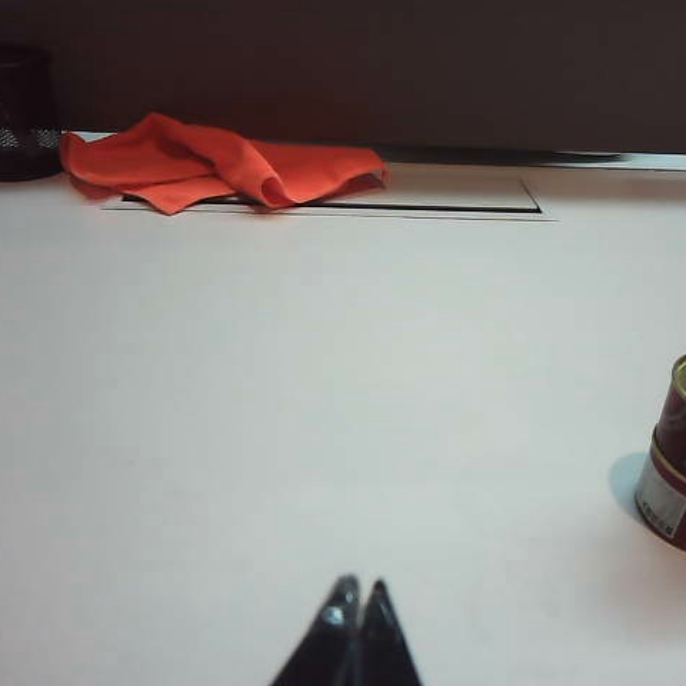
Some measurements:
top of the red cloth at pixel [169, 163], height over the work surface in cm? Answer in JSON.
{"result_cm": 3.9}
